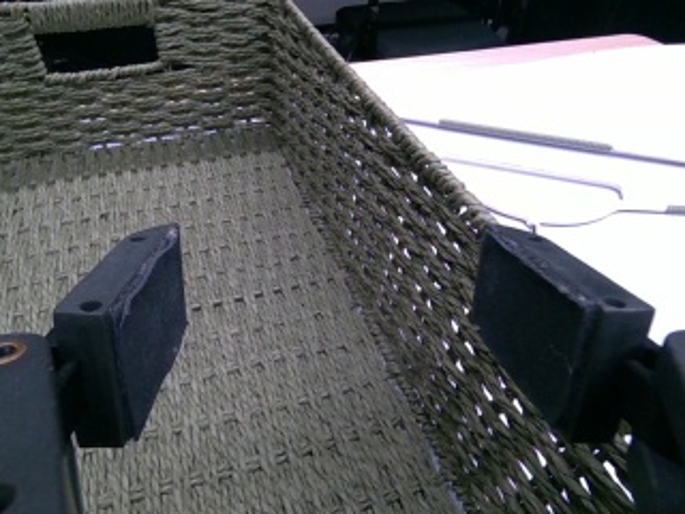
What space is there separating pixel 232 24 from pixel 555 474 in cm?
33.9

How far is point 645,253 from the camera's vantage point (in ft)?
1.139

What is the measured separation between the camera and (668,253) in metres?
0.350

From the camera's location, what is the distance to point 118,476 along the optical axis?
195 millimetres

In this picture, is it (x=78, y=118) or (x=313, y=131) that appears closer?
(x=313, y=131)

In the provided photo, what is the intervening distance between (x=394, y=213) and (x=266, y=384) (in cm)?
10.7

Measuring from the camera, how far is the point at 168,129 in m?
0.368

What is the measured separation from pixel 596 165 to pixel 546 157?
41 millimetres

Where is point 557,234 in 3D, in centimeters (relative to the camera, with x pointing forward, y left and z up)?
(35.3, -15.5, 1.6)

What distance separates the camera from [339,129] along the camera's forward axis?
0.261 m

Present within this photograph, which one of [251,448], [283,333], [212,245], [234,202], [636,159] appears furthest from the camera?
[636,159]

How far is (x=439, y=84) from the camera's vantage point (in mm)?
530

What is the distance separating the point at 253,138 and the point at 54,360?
1.117ft

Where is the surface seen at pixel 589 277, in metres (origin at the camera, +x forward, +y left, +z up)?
(0.088, -0.044, -0.004)

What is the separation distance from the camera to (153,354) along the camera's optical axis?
0.280ft

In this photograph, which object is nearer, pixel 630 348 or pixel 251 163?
pixel 630 348

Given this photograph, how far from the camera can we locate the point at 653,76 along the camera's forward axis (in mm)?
588

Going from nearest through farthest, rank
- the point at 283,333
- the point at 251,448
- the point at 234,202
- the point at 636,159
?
the point at 251,448, the point at 283,333, the point at 234,202, the point at 636,159

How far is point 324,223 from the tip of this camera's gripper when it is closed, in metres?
0.208

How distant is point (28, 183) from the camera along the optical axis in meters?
0.326

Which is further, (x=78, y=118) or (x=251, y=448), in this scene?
(x=78, y=118)

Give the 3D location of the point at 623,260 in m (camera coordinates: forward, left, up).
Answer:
(0.339, -0.194, -0.002)

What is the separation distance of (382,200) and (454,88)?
1.149ft

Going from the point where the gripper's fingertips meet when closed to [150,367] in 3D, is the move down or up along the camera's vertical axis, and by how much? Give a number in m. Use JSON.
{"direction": "down", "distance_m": 0.025}

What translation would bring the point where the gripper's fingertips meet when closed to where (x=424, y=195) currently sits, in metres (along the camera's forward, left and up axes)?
(0.084, -0.038, 0.020)

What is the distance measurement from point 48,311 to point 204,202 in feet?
0.413

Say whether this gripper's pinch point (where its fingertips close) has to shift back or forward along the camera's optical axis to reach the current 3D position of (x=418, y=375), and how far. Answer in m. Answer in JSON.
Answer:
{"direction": "forward", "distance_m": 0.118}
